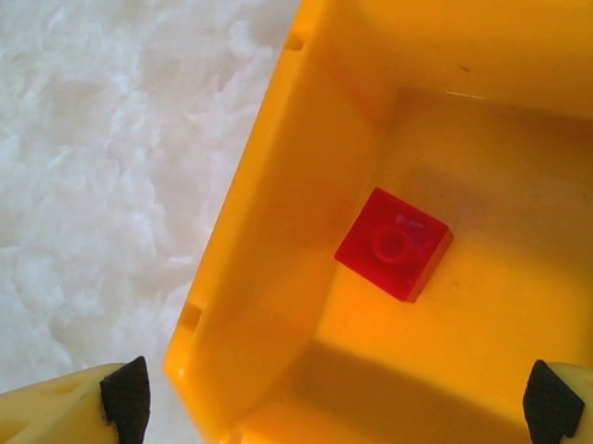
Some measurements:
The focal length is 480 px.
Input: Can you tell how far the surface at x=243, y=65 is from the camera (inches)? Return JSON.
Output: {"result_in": 10.1}
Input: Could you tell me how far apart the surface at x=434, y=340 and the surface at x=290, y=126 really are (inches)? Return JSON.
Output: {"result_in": 3.9}
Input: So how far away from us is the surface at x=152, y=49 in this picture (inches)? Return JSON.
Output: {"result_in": 11.3}
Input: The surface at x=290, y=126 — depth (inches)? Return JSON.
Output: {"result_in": 5.9}
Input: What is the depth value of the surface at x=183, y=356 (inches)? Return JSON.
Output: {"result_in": 5.6}
